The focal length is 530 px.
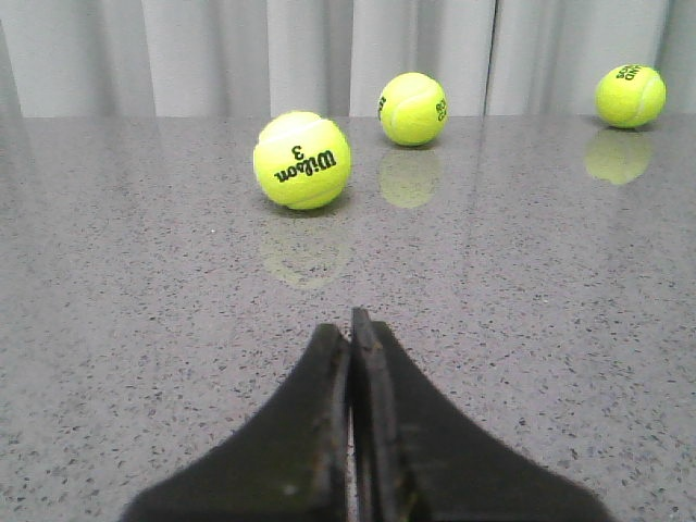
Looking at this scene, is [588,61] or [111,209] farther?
[588,61]

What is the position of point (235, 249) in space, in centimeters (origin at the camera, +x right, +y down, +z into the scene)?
(-7.2, 0.8, 33.8)

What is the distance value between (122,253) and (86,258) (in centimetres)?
2.0

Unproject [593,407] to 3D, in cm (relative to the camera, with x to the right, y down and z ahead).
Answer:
(9.6, 6.7, 21.1)

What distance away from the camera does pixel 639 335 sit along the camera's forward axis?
0.825ft

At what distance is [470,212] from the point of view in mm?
386

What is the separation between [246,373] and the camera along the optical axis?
0.232m

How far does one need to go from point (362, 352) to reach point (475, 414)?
122mm

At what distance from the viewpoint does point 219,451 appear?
7.0 centimetres

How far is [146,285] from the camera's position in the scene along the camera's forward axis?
0.300 meters

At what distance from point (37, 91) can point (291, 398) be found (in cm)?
69.1

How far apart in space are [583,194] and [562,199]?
0.021 m

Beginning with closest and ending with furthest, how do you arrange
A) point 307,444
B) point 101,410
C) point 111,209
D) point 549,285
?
point 307,444
point 101,410
point 549,285
point 111,209

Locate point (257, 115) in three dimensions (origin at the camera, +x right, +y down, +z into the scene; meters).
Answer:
(-0.113, -0.149, 0.659)

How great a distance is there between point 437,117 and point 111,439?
40.0 cm

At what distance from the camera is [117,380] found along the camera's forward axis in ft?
0.752

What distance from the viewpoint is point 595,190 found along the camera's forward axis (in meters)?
0.421

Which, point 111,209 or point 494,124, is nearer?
point 111,209

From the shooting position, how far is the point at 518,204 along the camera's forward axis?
397 millimetres

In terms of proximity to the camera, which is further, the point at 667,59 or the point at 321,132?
the point at 667,59

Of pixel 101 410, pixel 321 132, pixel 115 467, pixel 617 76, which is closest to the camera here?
pixel 115 467

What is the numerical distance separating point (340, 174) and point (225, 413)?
0.204m

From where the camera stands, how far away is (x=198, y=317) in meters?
0.271
